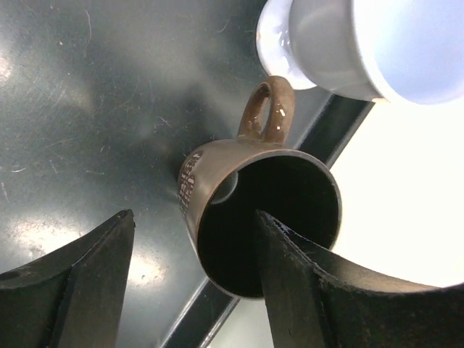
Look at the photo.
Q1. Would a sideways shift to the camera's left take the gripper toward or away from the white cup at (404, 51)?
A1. away from

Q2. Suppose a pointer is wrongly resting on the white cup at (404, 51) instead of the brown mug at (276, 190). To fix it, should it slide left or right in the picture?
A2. left

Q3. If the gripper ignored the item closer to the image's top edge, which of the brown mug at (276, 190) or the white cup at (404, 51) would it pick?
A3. the brown mug

